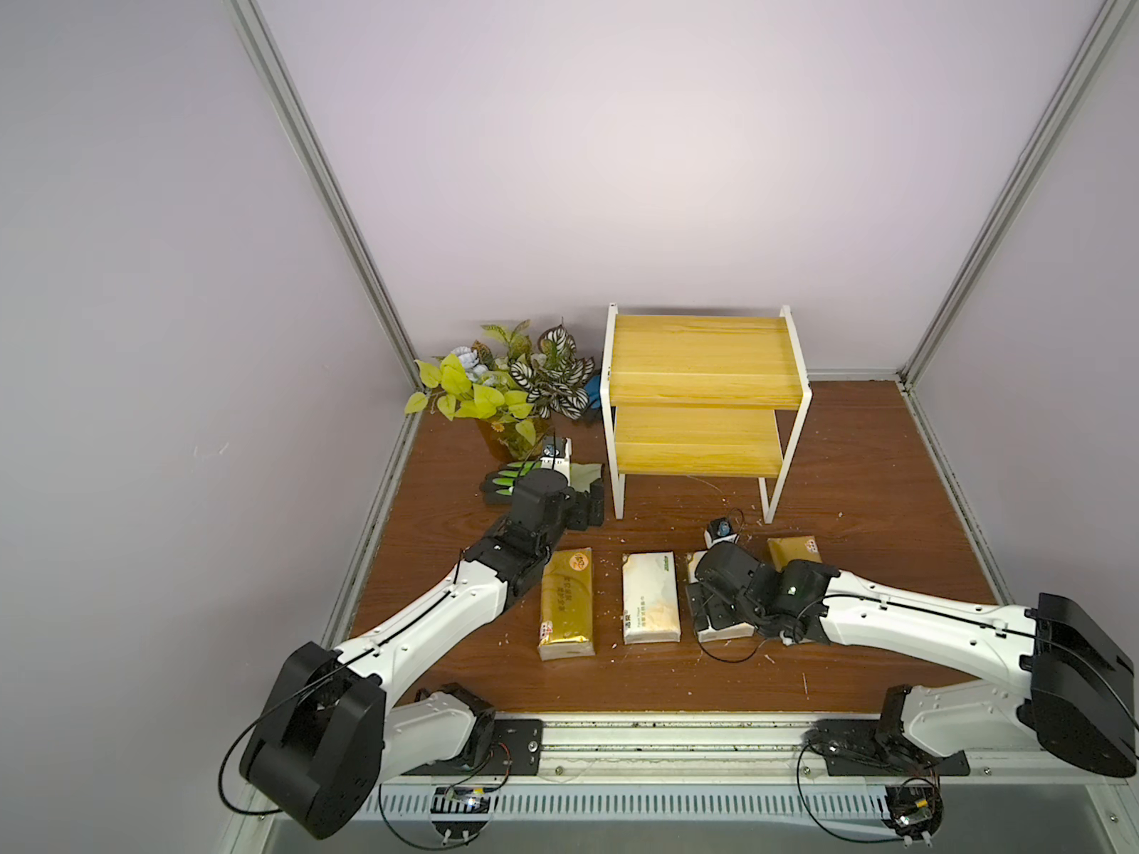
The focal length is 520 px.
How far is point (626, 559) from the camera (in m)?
0.88
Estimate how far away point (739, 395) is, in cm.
74.9
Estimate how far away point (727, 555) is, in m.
0.62
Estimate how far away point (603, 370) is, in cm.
74.6
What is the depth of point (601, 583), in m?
0.91
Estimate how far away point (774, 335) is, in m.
0.85
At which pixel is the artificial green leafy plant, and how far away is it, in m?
(511, 375), 0.848 m
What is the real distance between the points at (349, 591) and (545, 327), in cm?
61.5
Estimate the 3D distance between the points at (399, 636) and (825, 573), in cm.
44.0
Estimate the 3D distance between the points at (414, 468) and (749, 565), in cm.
77.2
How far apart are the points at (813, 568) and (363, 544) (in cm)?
86.5
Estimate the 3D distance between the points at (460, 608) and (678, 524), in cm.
52.6
